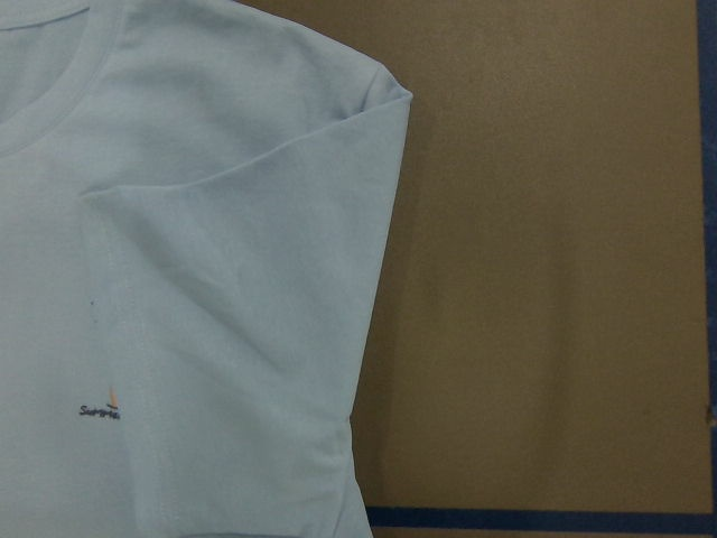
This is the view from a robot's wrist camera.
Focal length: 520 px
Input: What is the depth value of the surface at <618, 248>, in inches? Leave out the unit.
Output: 10
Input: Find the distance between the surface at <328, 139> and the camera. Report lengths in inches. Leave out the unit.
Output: 10
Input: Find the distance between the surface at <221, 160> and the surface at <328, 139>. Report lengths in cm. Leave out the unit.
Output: 6
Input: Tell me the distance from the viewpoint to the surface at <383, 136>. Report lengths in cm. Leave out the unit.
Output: 26
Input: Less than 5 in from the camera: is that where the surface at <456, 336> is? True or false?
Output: false
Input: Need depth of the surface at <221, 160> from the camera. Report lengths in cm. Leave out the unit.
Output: 27
